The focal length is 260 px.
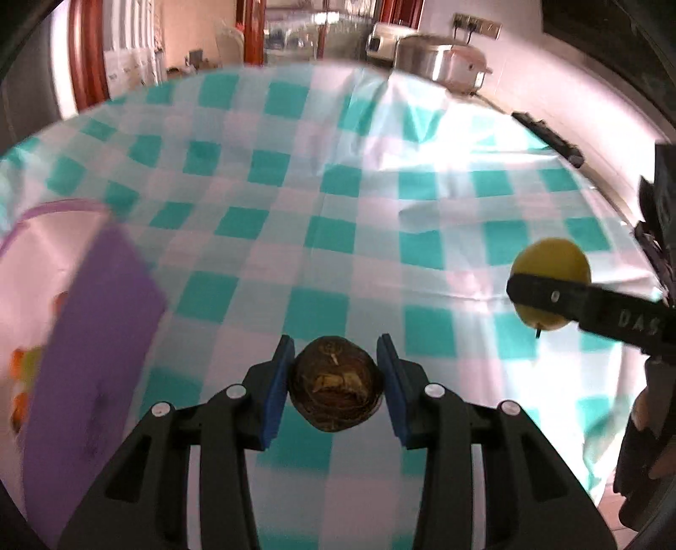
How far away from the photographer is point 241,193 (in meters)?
0.335

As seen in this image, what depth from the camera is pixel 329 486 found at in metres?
0.147

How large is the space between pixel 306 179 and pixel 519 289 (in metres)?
0.318

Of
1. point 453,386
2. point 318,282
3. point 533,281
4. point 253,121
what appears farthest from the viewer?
point 253,121

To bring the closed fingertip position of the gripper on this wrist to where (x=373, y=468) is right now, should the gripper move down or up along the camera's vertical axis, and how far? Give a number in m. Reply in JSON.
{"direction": "down", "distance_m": 0.108}

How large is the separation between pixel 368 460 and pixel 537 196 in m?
0.350

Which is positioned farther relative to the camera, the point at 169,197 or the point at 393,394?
the point at 169,197

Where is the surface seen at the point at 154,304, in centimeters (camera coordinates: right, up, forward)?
(-17.5, -2.5, 20.4)

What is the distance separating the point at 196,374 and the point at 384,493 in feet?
0.585

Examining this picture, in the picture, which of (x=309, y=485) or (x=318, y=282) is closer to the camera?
(x=309, y=485)

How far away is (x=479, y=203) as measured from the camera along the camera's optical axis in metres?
0.290

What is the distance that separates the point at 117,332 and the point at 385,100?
1.310ft

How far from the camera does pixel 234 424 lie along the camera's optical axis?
62 mm

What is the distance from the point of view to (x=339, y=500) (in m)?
0.140

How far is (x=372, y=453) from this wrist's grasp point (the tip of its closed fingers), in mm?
108

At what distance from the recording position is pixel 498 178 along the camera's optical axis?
11.60 inches

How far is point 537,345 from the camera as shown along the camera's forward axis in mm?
217

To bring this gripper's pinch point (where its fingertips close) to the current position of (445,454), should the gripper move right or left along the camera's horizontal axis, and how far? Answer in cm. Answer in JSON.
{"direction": "right", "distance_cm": 2.7}

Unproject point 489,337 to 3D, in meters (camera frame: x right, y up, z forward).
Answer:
(0.162, -0.062, 0.238)

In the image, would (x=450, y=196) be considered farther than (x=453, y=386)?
Yes

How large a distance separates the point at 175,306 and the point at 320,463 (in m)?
0.193

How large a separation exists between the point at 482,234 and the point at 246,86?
36.6 cm

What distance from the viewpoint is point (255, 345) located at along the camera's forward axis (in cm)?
21.1

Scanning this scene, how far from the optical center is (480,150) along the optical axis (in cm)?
31.8

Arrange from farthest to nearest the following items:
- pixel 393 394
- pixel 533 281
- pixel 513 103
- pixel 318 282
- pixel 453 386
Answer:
pixel 513 103 > pixel 318 282 > pixel 453 386 > pixel 533 281 > pixel 393 394

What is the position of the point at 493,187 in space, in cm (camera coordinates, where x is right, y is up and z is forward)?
(21.2, 12.4, 29.2)

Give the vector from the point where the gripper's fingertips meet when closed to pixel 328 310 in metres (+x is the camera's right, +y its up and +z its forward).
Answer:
(-0.008, 0.005, 0.110)
